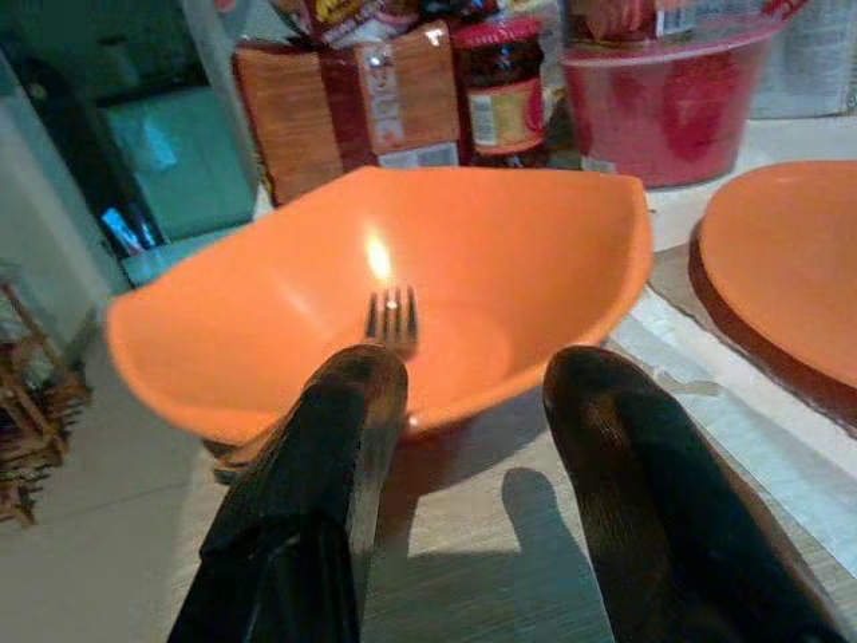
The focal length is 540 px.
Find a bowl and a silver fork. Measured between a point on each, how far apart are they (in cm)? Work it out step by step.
Bowl: at (659, 110), depth ~ 32.4 cm
Silver fork: at (391, 318), depth ~ 25.1 cm
Difference across the image ~ 19.9 cm
Depth difference = 32.4 - 25.1 = 7.3 cm
Distance = sqrt(difference across the image**2 + depth difference**2) = sqrt(19.9**2 + 7.3**2) = 21.2 cm
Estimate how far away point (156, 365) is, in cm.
17.6
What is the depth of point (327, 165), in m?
0.431
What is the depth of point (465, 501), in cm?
17.0
